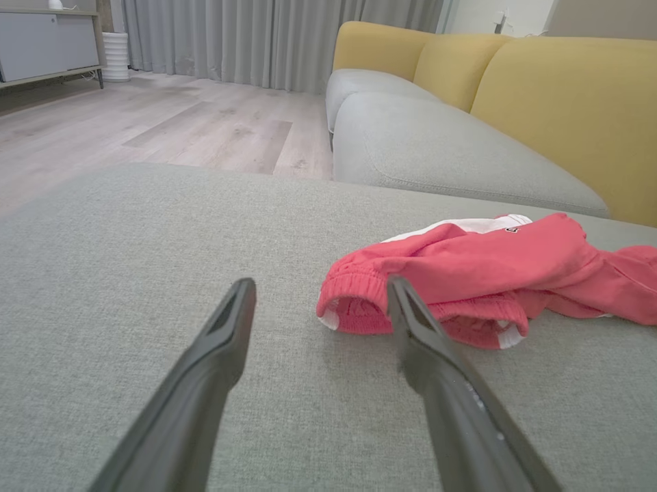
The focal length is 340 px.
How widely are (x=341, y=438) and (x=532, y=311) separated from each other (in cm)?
18.0

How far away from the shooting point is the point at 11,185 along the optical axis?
1096 mm

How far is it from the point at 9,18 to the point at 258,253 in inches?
92.20

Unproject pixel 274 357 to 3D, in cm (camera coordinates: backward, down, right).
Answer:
(-21.4, 7.3, -3.5)

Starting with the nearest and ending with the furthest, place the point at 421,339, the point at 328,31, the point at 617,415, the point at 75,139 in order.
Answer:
the point at 421,339 → the point at 617,415 → the point at 75,139 → the point at 328,31

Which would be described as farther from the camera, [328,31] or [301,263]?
[328,31]

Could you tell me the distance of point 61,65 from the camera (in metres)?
2.020

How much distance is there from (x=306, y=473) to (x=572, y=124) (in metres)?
1.136

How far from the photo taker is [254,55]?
339.2 centimetres

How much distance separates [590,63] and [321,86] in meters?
2.963

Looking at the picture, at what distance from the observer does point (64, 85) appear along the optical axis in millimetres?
2447

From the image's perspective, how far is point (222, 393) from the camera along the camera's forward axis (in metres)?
0.074

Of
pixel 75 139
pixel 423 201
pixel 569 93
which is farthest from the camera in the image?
pixel 75 139

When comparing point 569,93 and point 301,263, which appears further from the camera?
point 569,93

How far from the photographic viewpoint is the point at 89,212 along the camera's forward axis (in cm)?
33.4

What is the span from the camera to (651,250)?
0.326 meters

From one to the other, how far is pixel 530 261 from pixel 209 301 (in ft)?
0.779

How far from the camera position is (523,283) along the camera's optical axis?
0.711 ft

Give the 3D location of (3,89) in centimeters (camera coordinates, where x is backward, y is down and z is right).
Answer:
(-199.9, -99.6, -205.2)

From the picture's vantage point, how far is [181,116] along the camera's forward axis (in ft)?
6.954

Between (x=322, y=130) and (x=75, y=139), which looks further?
(x=322, y=130)

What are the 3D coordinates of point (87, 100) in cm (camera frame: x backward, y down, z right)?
(-215.4, -96.8, -159.1)

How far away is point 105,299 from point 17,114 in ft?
7.485
